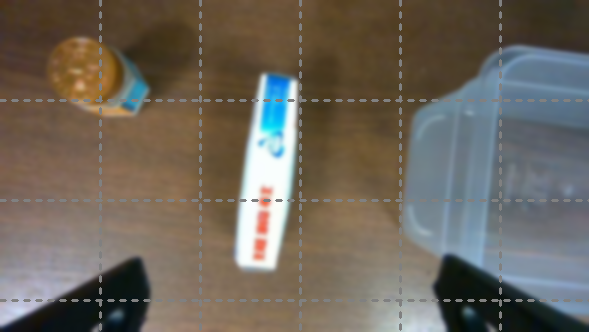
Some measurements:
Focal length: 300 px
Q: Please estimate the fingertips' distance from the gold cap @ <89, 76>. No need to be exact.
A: 17 centimeters
